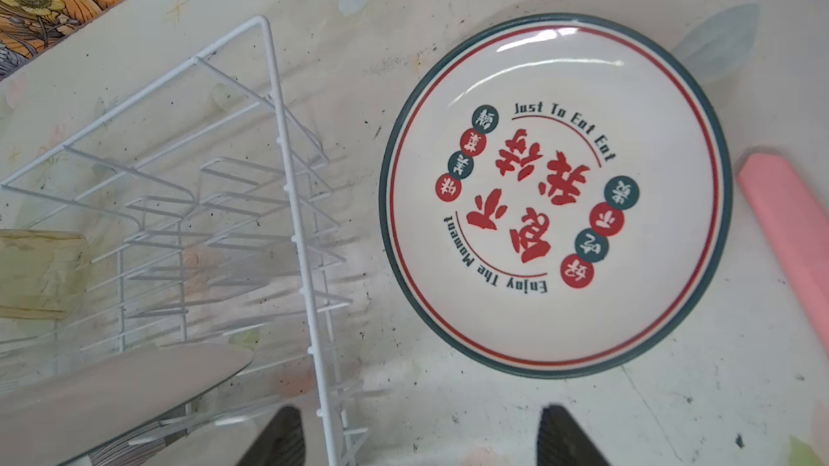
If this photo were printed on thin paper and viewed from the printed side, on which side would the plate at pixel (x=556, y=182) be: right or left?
right
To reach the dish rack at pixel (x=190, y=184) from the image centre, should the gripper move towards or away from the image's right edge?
away from
